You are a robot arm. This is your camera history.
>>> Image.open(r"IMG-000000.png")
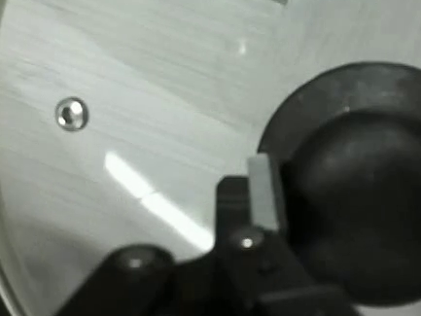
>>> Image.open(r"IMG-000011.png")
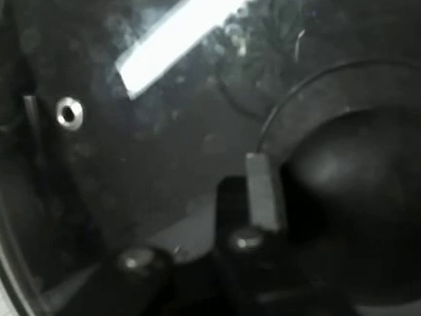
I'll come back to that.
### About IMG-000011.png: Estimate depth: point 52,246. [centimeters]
24

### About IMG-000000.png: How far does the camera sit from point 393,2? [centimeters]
33

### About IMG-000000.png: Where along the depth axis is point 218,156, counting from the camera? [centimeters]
36

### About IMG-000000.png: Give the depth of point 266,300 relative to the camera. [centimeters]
10

